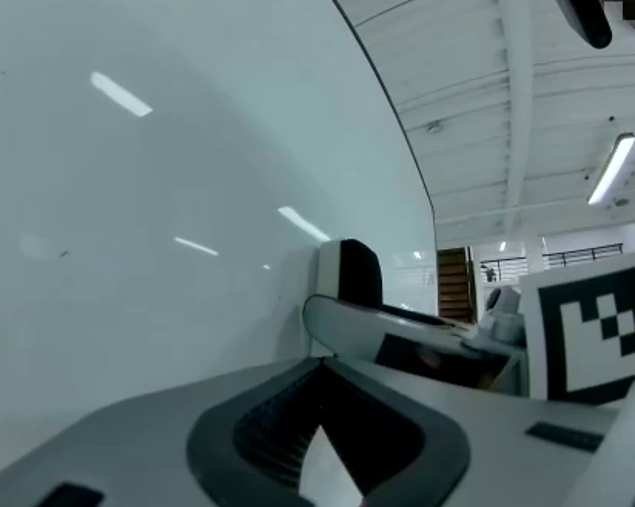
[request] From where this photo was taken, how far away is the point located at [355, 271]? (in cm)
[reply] 17.7 centimeters
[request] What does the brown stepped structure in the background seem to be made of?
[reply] Wood
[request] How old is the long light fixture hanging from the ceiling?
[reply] The photo can't tell me how old the light fixture is.
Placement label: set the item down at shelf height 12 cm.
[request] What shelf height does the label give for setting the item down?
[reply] 12 cm
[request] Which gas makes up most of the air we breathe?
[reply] Nitrogen
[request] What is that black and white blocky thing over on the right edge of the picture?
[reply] It looks like a printed square marker, the kind cameras use for tracking.
